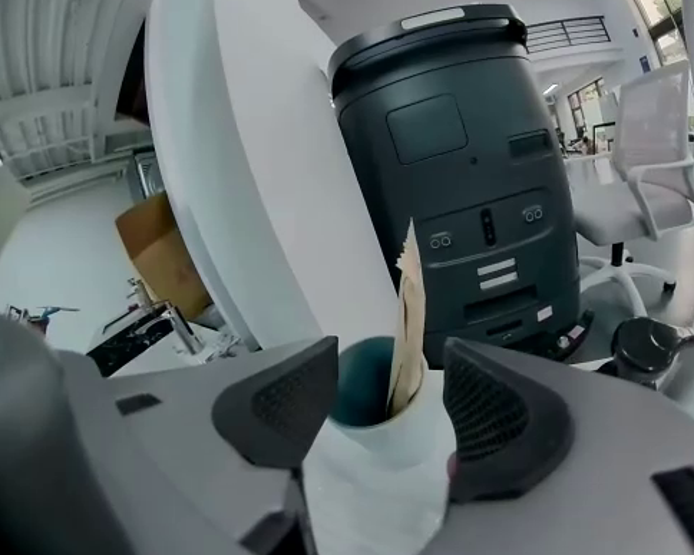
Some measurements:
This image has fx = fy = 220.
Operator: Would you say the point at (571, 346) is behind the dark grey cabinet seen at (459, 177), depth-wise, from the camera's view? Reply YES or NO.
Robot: YES
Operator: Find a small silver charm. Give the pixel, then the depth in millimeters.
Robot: I can't answer that: there isn't a small silver charm in the photo.
